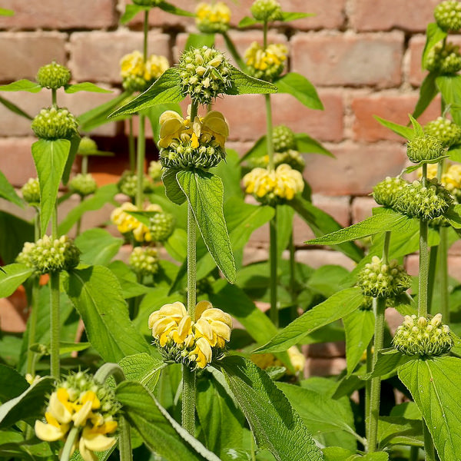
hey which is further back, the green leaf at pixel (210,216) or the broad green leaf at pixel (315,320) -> broad green leaf
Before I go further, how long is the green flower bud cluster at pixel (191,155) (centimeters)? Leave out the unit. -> 6
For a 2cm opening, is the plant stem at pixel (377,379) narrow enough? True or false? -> True
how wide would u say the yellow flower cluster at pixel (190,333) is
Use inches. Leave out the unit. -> 3
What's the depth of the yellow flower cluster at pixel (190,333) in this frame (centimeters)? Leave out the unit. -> 105
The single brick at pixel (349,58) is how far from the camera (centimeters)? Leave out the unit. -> 213
